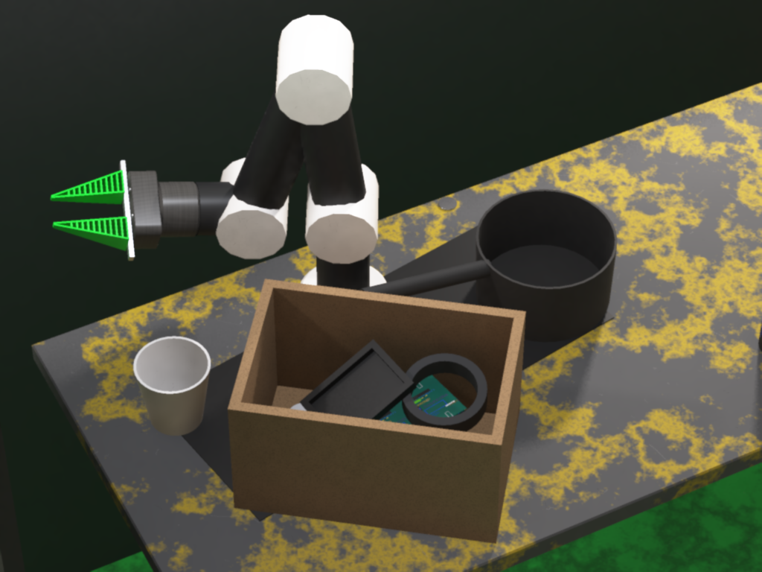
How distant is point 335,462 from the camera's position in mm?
2736

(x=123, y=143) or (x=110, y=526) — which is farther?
(x=110, y=526)

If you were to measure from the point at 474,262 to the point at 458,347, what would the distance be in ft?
0.498

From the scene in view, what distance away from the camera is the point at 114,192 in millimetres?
2937

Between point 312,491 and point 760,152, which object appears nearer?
point 312,491

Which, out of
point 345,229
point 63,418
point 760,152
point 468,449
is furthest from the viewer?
point 63,418

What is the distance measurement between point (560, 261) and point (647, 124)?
11.31 inches

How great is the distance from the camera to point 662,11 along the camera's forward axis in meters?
3.575

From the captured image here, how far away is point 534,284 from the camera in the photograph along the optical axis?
3.063 m

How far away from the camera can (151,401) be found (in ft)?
9.361

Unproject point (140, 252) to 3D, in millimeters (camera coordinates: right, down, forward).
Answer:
(-328, -45, 3394)

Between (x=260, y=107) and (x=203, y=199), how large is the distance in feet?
1.326

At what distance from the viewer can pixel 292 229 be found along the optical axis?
3508 millimetres

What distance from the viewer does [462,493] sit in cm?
273.6

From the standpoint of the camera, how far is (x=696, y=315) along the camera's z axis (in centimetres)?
303.5

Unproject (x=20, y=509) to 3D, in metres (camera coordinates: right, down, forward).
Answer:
(-0.526, 0.326, 3.633)

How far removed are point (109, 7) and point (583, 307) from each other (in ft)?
2.279
